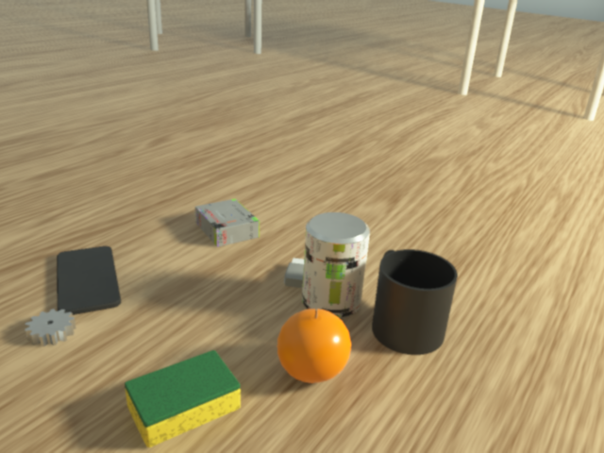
<question>Give the depth of the plug at (294, 274) relative to the camera. Measure in metres. Number only.</question>
<answer>0.706</answer>
<question>From this vantage point, how far off is the gear at (50, 327)? Measure in metres. Number only.</question>
<answer>0.596</answer>
<question>Based on this photo, what's the distance between the phone at (87, 280) and the can at (335, 263)? Measure in metres. Number only.</question>
<answer>0.312</answer>
<question>what is distance of the can at (335, 263) to the camera
Measure in metres. Number only.</question>
<answer>0.609</answer>
